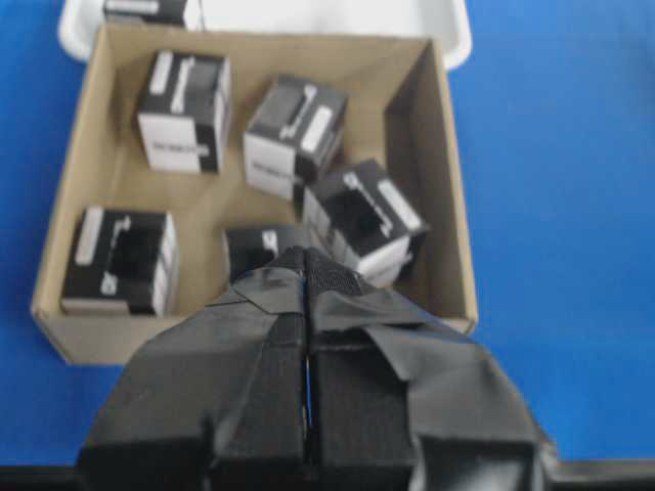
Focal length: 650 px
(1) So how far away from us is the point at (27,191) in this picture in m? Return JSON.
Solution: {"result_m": 0.393}
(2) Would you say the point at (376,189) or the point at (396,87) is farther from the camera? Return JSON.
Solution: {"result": "point at (396,87)"}
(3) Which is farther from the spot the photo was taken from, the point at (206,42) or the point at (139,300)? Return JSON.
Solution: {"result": "point at (206,42)"}
